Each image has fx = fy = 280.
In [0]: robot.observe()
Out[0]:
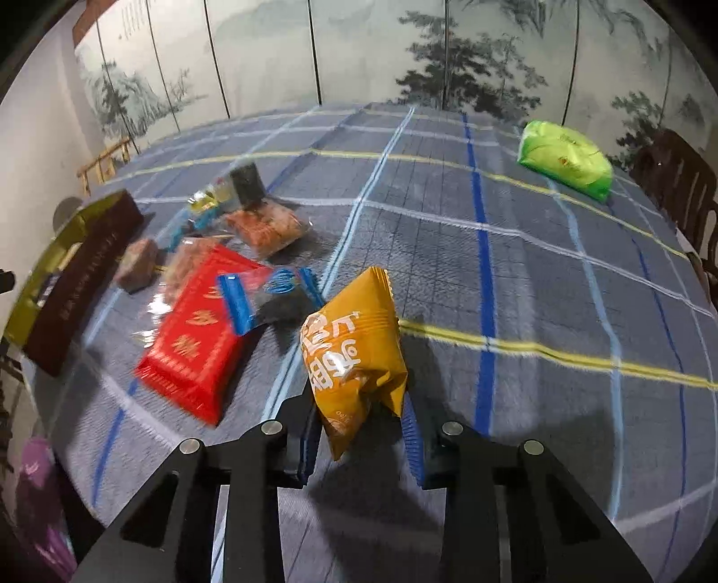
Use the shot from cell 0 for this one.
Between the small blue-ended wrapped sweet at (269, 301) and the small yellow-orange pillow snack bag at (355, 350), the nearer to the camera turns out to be the small yellow-orange pillow snack bag.
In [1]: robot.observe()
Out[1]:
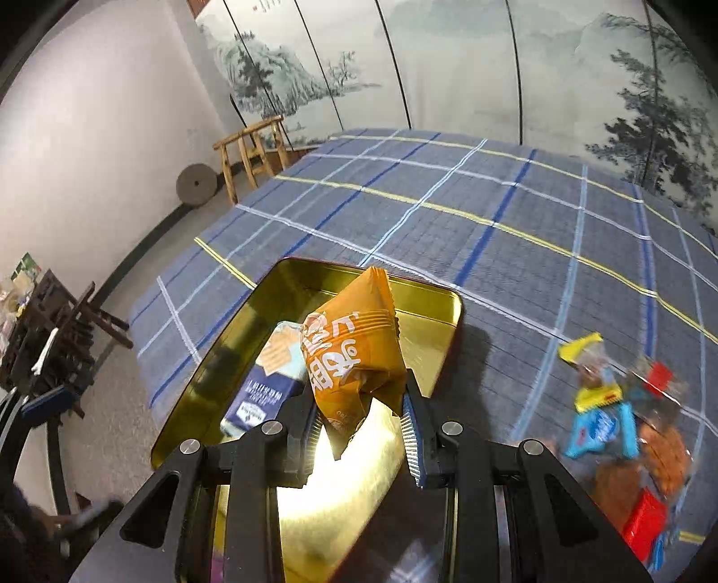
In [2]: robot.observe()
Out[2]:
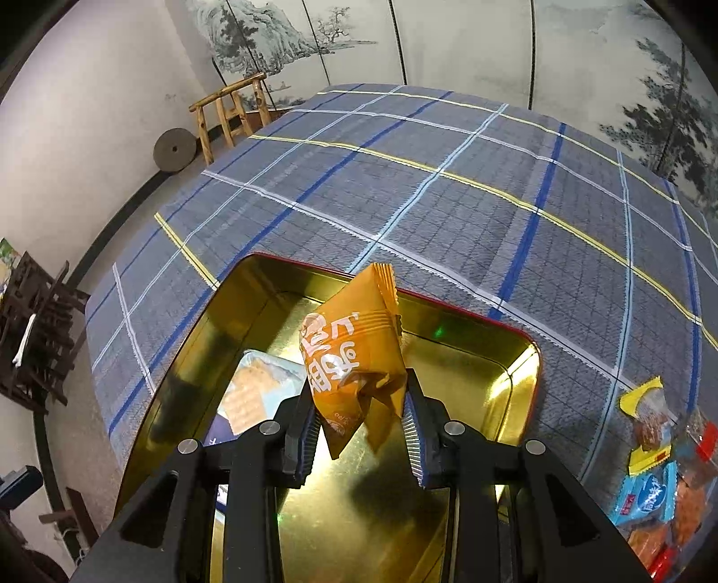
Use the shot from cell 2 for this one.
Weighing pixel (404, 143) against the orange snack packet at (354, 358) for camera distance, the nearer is the orange snack packet at (354, 358).
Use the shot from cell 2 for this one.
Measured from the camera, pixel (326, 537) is 11.5 cm away.
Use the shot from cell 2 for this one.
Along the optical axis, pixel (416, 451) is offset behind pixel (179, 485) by 2.8 cm.
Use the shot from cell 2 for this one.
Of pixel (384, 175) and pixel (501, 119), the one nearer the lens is pixel (384, 175).
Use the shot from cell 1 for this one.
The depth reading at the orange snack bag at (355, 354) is 9.6 cm.
